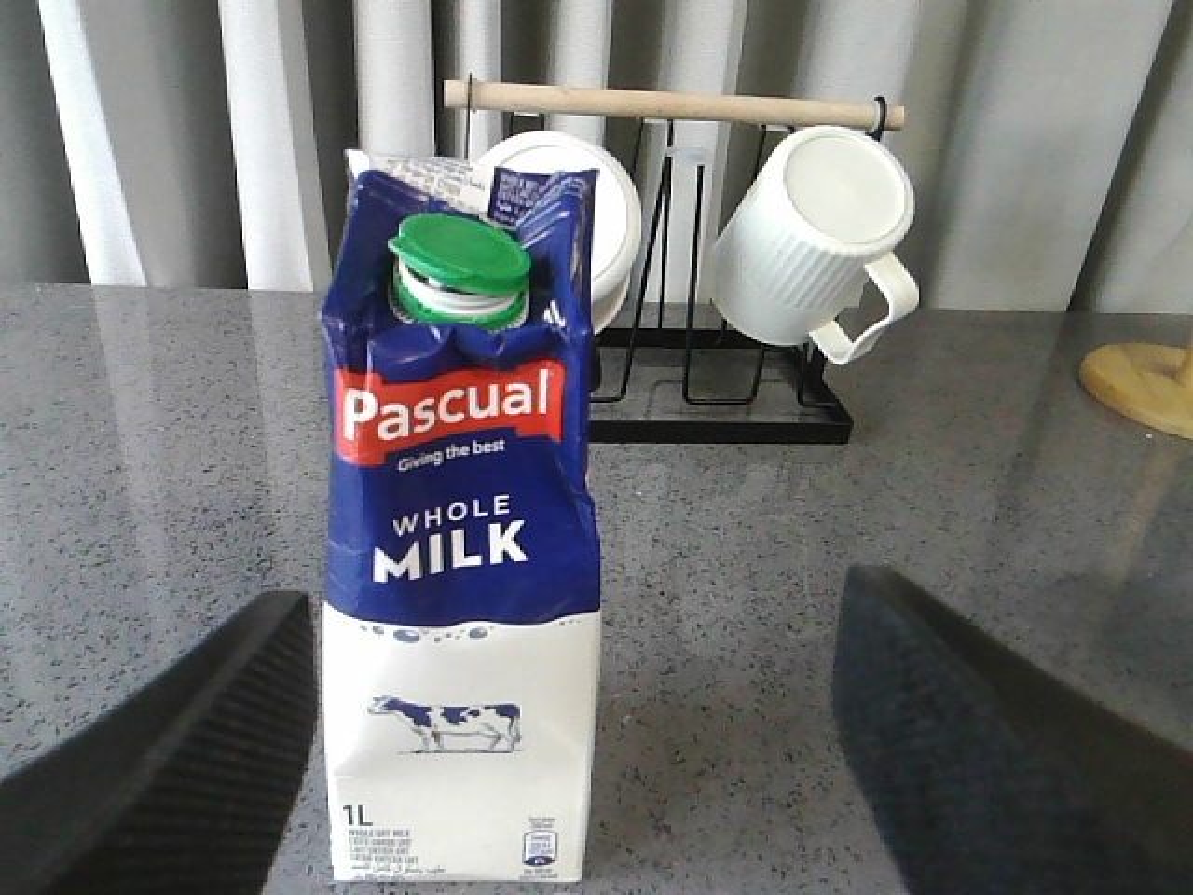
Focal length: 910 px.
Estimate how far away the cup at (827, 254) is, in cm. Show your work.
Physical span: about 11.4 cm
Edge pixels: (772, 344), (890, 154)
Span in the image = sqrt((890 - 772)^2 + (344 - 154)^2) = 224 px
Depth = focal length * physical span / span in the image = 910 * 11.4 / 224 = 46.3 cm
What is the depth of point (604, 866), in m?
0.283
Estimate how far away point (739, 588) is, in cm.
40.3
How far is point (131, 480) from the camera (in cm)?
44.3
